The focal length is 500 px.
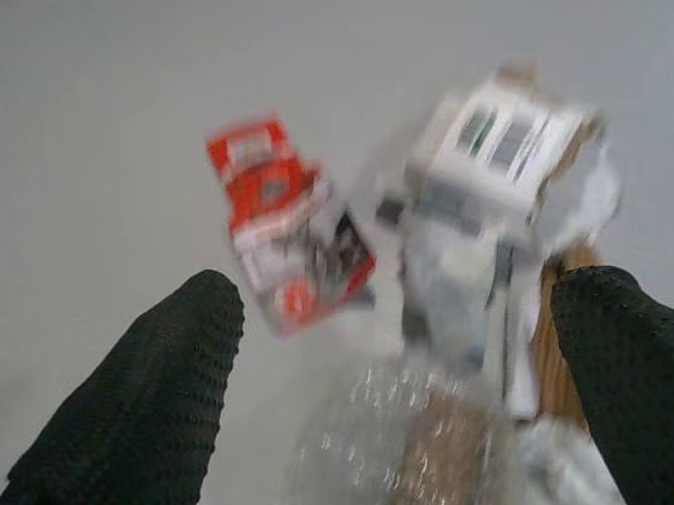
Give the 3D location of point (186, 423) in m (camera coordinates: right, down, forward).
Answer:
(-0.022, 0.025, 0.073)

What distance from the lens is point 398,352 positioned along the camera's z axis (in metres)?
0.25

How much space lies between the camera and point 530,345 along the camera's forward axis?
8.84 inches

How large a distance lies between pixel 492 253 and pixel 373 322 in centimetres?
7.1

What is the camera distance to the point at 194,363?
77 mm

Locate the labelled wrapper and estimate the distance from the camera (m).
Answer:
(504, 157), 0.243 m

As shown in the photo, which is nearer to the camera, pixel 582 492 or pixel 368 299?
pixel 582 492

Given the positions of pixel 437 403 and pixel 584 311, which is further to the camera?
pixel 437 403

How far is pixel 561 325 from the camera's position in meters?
0.10

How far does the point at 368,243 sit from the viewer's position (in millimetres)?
280

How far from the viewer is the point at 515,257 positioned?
0.788ft

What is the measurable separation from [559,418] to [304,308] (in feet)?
0.44

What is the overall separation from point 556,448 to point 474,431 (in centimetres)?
3.4

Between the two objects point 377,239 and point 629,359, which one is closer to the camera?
point 629,359

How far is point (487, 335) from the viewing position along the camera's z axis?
22.8cm

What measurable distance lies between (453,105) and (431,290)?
0.14m

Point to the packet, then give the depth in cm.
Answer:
(287, 237), 29.0 cm

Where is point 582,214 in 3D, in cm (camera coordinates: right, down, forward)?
(13.6, -2.1, 26.8)

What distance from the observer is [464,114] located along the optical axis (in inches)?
10.71
